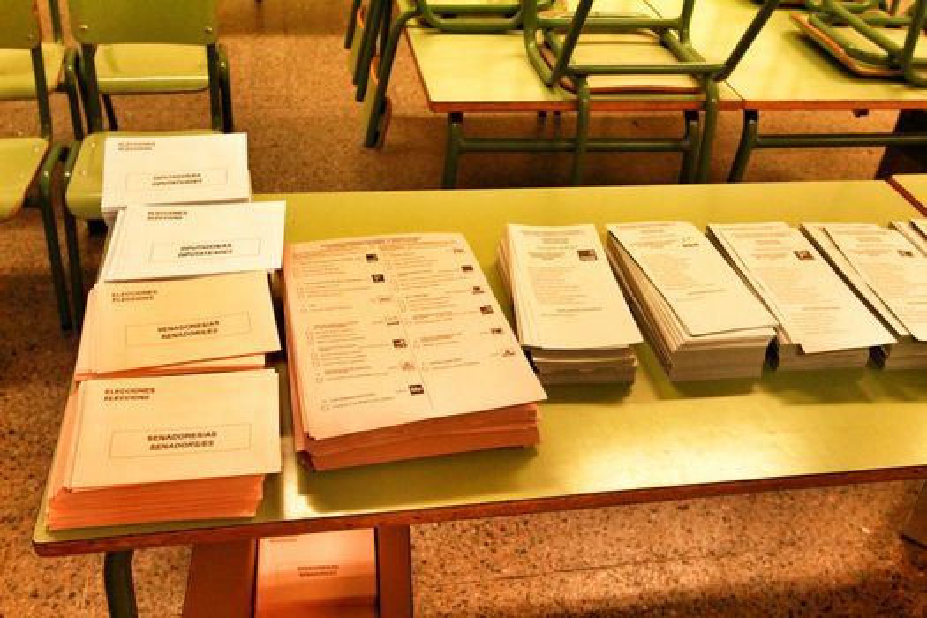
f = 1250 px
### please estimate depth for the ballot paper at pixel (401, 350)
Tell me briefly.
Roughly 40.9 inches from the viewpoint.

### how far away is the ballot paper at pixel (401, 350) from pixel (505, 479)
Tell me briefly.
Around 5.5 inches, point to point.

### Camera distance of pixel (505, 479)? Tell me briefly.
39.2 inches.

### What's the depth to pixel (763, 475)? Tell me briefly.
Approximately 40.1 inches.

### Pixel (668, 472): more than 80 inches from the lens or not? Reply YES or NO.
NO

